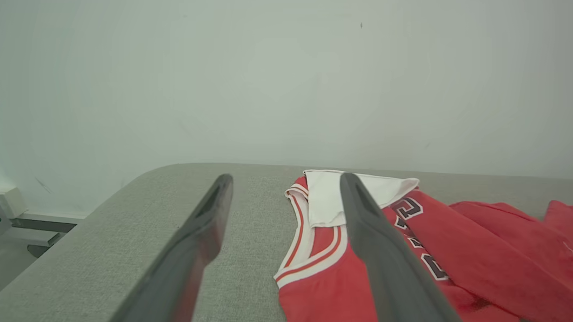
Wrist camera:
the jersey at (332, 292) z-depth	22 cm
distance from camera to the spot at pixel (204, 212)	9 cm
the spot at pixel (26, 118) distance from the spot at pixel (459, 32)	103 cm
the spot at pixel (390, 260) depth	7 cm
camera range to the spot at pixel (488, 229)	24 cm
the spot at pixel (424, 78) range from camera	56 cm
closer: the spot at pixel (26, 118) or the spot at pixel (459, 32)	The spot at pixel (459, 32)
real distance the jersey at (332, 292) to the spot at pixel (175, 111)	55 cm
